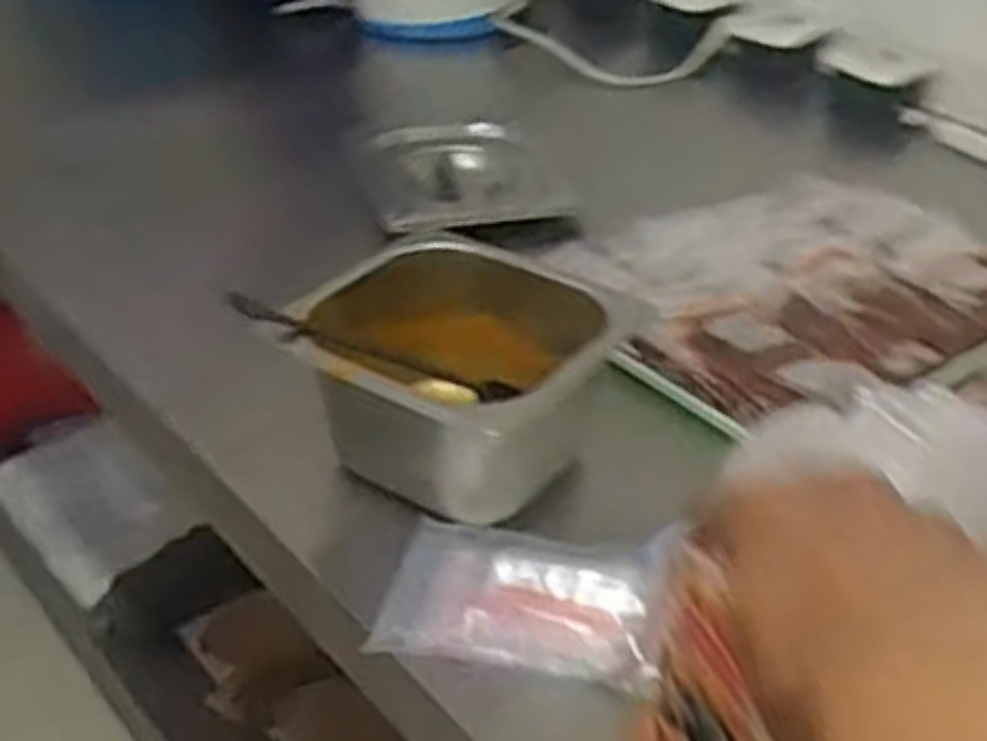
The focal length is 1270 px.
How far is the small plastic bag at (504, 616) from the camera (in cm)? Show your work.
Edges: (395, 573), (657, 612)
Physical size ≈ 13.7 cm
Size in pixels = √((657 − 395)² + (612 − 573)²) = 265 px
Depth = focal length × physical size ÷ size in pixels = 1270 × 13.7 ÷ 265 = 65.7 cm
